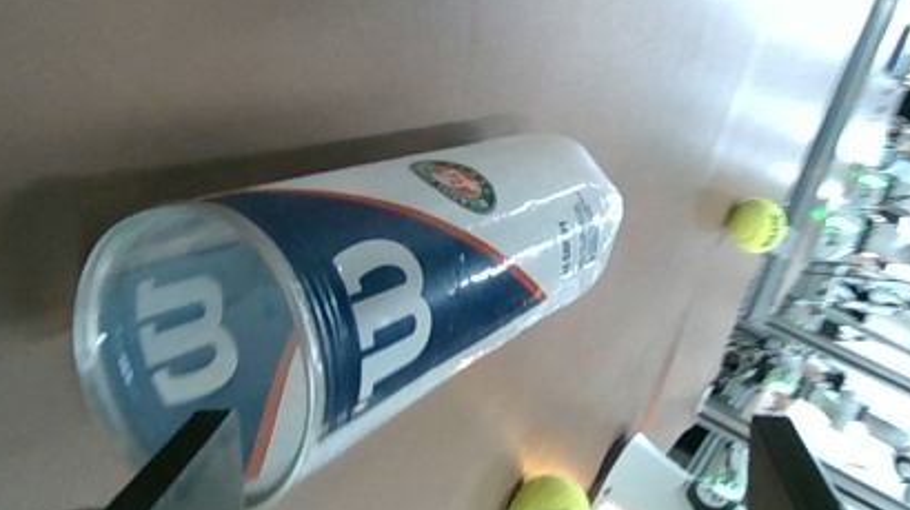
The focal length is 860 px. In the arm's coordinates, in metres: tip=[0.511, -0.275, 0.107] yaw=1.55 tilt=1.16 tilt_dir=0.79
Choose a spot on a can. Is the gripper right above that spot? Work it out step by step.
Can: at (367, 315)
Where the gripper would land: (248, 318)
Error right in the picture ≈ 0.021 m
Error up in the picture ≈ -0.015 m
Picture right, in the arm's axes = (cos(yaw), sin(yaw)) = (cos(1.55), sin(1.55)) = (0.021, 1.000)
Picture up, in the arm's axes = (-sin(yaw), cos(yaw)) = (-1.000, 0.021)
Move = error right * picture right + error up * picture up = 0.021 * (0.021, 1.000) + (-0.015) * (-1.000, 0.021) = (0.015, 0.021) m
Target = tip + move = (0.511, -0.275) + (0.015, 0.021) = (0.526, -0.254) m
Length of the move = sqrt(0.015^2 + 0.021^2) = 0.026 m
Lined up (within 0.02 m)? 0.026 >= 0.02, so no
